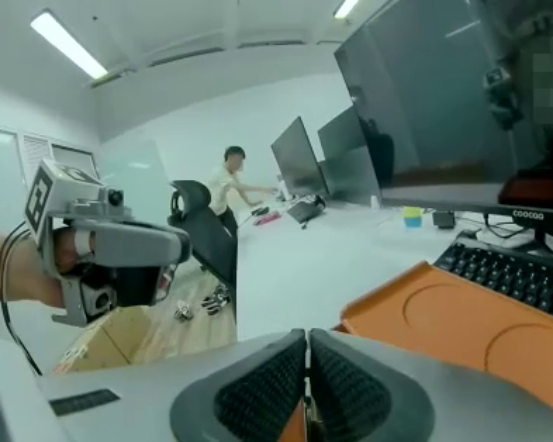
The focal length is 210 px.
Depth to the spot at pixel (265, 92), please. Use centimetres. Maybe 314cm.
How far does the camera sit from the spot at pixel (213, 95) in centimetres? Depth: 303cm.
Please give distance of the spot at pixel (279, 286) from the spot at pixel (204, 152). Use centimetres. The distance is about 303cm.
Say the depth of the spot at pixel (125, 142). Use centimetres. The depth is 285cm.
Are the camera and the spot at pixel (204, 152) less than 140cm apart? Write 1 for yes and 0 for no. 0
